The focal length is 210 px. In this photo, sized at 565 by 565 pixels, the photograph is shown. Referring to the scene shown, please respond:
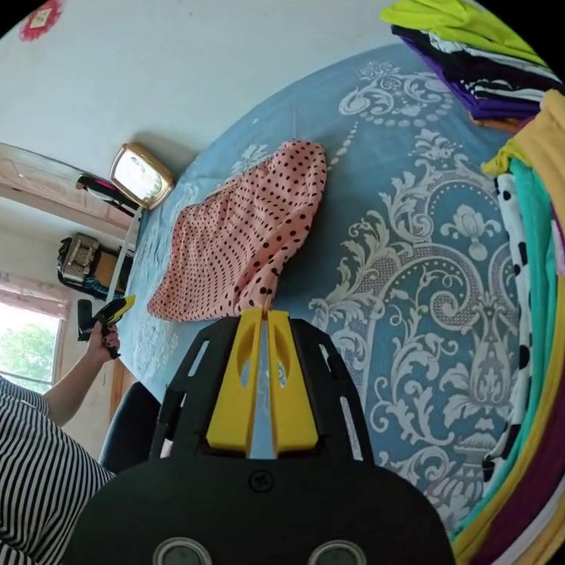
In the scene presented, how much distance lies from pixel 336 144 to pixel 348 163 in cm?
7.4

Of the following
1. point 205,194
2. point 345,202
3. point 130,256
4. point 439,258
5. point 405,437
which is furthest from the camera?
point 130,256

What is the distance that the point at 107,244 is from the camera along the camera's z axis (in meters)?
2.265

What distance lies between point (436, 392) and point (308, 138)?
0.510 metres

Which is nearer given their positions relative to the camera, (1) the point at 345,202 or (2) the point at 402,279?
(2) the point at 402,279

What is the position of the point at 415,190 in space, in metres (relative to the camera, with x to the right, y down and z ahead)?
(0.172, -0.124, 0.236)

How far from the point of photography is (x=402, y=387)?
0.176 meters

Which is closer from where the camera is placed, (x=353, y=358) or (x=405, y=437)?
(x=405, y=437)

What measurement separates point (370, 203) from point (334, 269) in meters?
0.108

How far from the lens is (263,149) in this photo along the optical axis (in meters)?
0.539

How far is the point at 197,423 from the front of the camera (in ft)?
0.177

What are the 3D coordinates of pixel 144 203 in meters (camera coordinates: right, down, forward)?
(-0.941, -0.588, 1.258)

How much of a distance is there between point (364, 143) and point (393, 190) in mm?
132

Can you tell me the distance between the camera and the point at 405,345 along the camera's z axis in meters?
0.192

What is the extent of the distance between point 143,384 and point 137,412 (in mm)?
101

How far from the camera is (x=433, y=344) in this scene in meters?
0.175

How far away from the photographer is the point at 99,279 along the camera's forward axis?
7.132 ft

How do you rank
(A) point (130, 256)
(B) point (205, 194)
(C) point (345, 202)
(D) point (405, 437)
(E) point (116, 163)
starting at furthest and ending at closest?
(A) point (130, 256) > (E) point (116, 163) > (B) point (205, 194) > (C) point (345, 202) > (D) point (405, 437)

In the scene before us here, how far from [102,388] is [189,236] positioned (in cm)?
373.2

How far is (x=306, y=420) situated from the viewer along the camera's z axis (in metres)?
0.060

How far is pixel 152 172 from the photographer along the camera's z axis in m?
1.026

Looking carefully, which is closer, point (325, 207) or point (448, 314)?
point (448, 314)

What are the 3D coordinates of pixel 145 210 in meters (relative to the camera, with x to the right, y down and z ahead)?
(-0.962, -0.553, 1.302)
